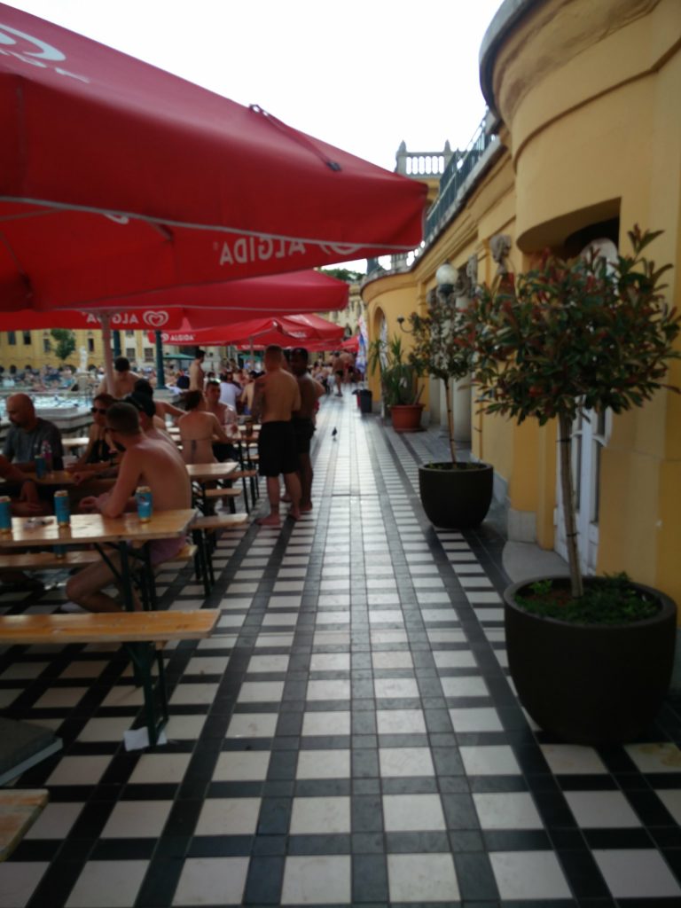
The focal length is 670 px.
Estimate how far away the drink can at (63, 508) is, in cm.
376.0
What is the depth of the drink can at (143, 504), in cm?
373.4
